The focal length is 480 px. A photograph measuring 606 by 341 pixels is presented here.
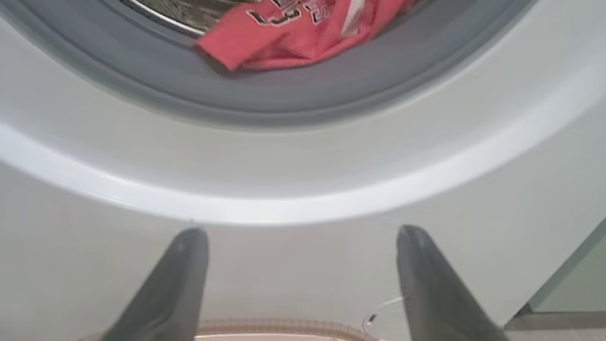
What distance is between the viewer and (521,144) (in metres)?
0.345

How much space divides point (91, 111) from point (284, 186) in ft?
0.479

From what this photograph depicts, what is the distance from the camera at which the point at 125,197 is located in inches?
14.14

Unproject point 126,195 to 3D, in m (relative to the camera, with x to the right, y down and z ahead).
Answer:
(-0.131, 0.019, 0.360)

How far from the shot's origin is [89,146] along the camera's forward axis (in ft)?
1.121

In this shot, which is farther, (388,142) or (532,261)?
(532,261)

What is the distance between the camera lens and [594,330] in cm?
65.7

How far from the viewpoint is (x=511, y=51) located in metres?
0.315

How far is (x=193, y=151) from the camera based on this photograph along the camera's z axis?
353mm

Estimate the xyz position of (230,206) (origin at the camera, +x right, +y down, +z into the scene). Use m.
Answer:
(-0.057, 0.029, 0.381)

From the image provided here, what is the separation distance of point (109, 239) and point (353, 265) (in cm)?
20.7

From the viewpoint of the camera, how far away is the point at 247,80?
33.3 centimetres

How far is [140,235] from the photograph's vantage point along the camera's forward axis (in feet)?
1.249

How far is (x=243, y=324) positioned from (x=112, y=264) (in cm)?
12.2

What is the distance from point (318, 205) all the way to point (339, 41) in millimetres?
126

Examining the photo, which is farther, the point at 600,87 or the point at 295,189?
the point at 295,189

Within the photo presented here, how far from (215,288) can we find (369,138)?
20.3cm

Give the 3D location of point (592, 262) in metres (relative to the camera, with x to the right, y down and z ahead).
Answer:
(0.304, 0.096, 0.485)

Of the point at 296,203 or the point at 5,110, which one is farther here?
the point at 296,203

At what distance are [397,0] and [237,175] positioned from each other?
172 mm

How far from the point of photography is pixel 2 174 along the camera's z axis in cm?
33.0
